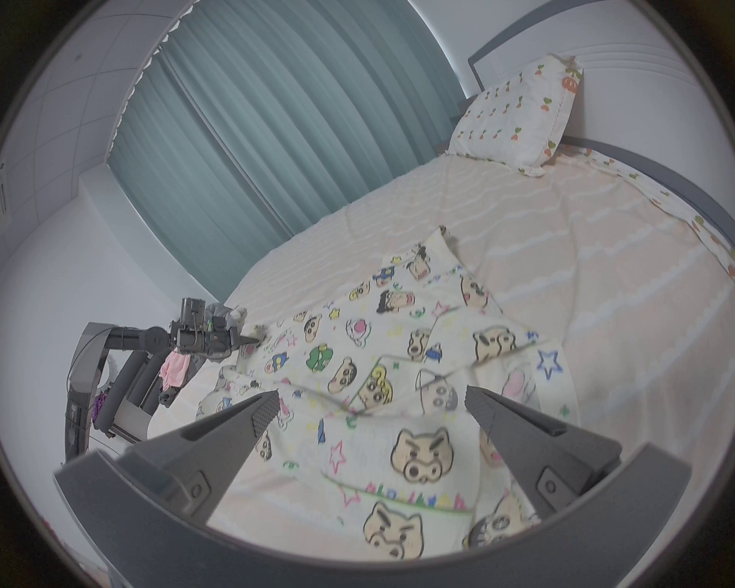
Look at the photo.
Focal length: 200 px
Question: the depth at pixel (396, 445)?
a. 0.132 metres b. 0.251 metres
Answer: a

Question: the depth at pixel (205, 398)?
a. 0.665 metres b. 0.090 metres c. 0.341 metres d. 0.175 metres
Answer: c

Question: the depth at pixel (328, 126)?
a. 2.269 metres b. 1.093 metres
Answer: b

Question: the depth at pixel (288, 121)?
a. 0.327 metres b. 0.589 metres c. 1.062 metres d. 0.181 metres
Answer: c

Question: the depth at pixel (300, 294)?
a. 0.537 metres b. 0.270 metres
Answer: a

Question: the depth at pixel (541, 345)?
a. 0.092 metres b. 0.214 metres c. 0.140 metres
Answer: c

